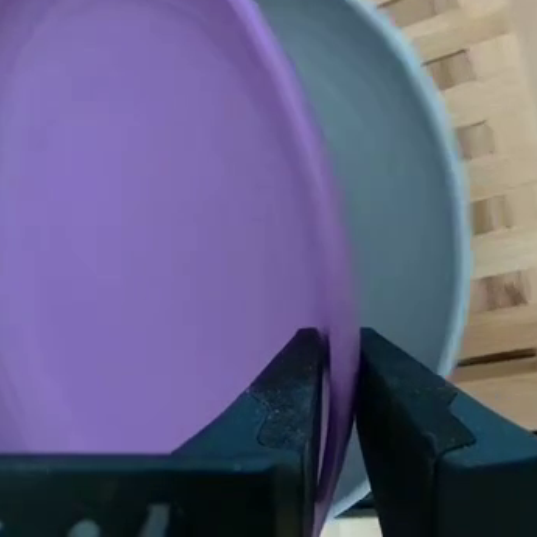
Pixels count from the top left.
the purple plate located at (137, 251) fingertip range (millimeters) = 86
